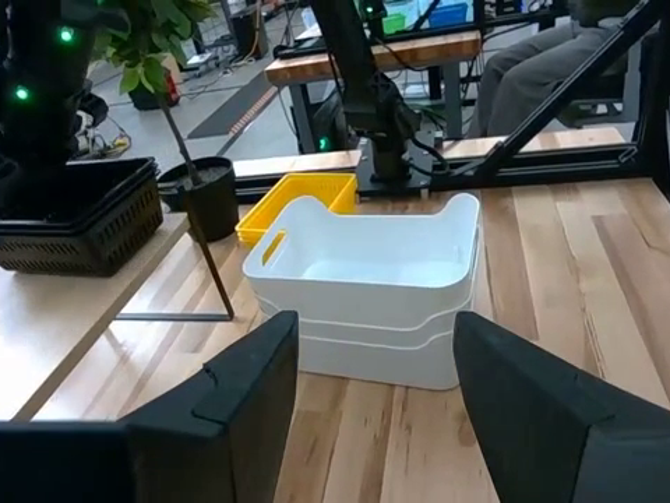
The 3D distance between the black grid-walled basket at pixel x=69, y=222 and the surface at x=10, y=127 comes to 3.0 inches.
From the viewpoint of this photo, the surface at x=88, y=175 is 16.9 inches away.
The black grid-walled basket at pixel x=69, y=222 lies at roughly 13.9 inches from the camera.
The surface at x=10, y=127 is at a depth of 12.9 inches.
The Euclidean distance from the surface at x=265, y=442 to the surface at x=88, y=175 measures 16.9 inches.
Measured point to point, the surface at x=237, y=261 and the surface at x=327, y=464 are 13.7 inches apart.
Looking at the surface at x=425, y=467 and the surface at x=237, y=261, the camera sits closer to the surface at x=425, y=467.
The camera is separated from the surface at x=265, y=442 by 3.0 inches.
